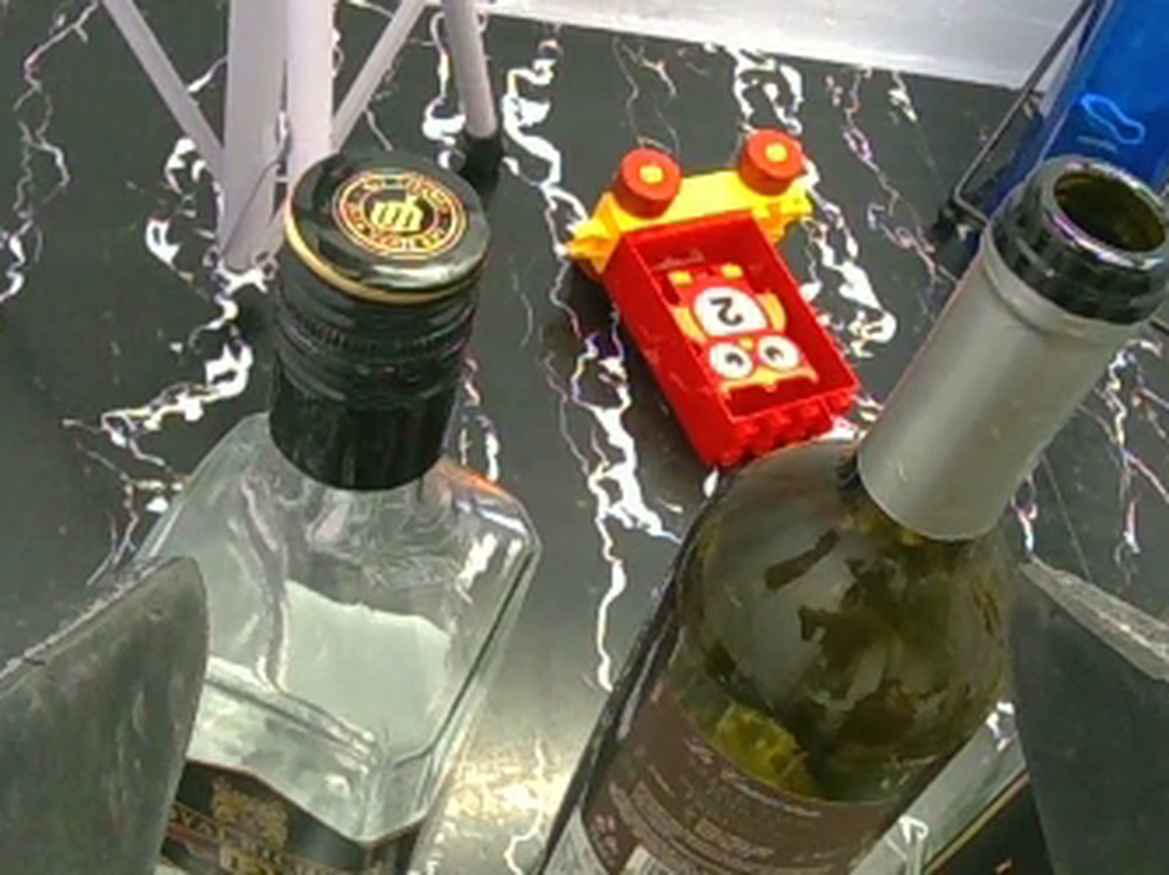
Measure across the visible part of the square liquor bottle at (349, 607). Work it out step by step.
Real size ≈ 6.6 cm
Edge pixels: (156, 531), (495, 664)
Apparent size = √((495 − 156)² + (664 − 531)²) = 364 px
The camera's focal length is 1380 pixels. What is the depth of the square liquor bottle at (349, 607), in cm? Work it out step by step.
Distance from the camera = focal length × real size ÷ apparent size = 1380 × 6.6 ÷ 364 = 25.0 cm
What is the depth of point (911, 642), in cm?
26.3
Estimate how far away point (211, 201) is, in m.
0.58
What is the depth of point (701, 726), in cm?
28.7
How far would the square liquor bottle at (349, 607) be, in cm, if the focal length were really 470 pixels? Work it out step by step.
Distance from the camera = focal length × real size ÷ apparent size = 470 × 6.6 ÷ 364 = 8.5 cm
